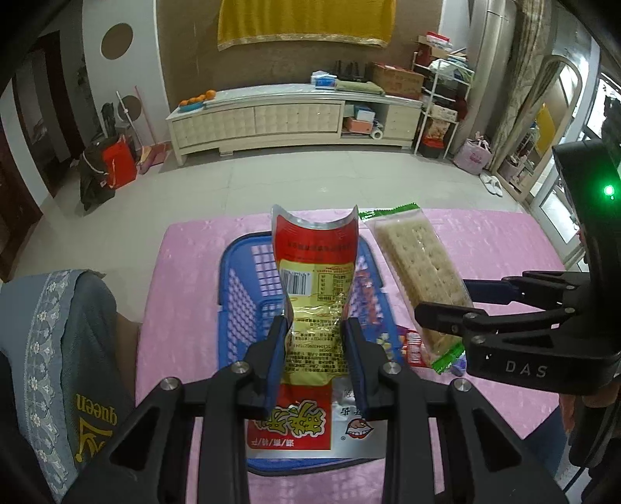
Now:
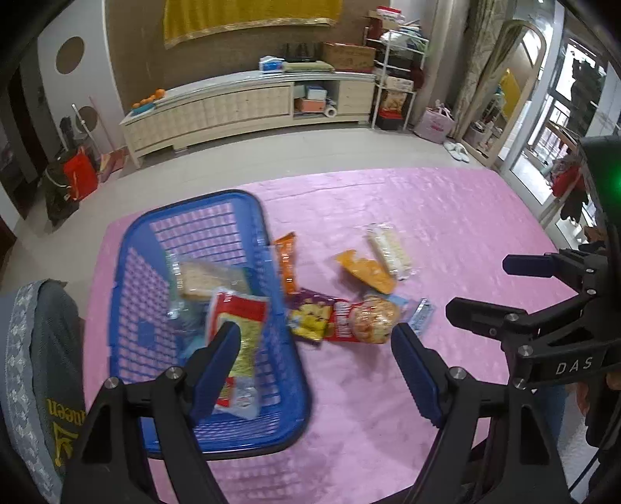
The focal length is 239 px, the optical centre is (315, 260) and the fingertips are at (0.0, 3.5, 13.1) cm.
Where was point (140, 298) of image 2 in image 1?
[237, 320]
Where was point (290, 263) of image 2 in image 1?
[372, 293]
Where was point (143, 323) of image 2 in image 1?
[239, 344]
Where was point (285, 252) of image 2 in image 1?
[365, 282]
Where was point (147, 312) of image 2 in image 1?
[241, 333]
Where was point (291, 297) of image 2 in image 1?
[375, 326]
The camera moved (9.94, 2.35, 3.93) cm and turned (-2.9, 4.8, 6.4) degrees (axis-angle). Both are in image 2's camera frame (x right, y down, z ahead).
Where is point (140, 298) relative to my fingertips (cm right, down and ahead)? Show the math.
In image 1: (237, 320)
Lens distortion: too large to triangulate
Depth ~ 22.4 cm
Right of the camera ~ -20.6 cm
Down from the camera ~ 4.5 cm
From the fingertips = (right, down, depth) - fingertips = (-20.6, 4.5, 22.4) - (0.0, 3.5, 13.1) = (-20.6, 1.0, 9.3) cm
Would closing now pinch that exact spot? no
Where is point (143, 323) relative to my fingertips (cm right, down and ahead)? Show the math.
In image 1: (239, 344)
Lens distortion: too large to triangulate
Depth ~ 21.7 cm
Right of the camera ~ -19.9 cm
Down from the camera ~ 7.3 cm
From the fingertips = (right, down, depth) - fingertips = (-19.9, 7.3, 21.7) - (0.0, 3.5, 13.1) = (-19.9, 3.8, 8.6) cm
Would closing now pinch that exact spot? no
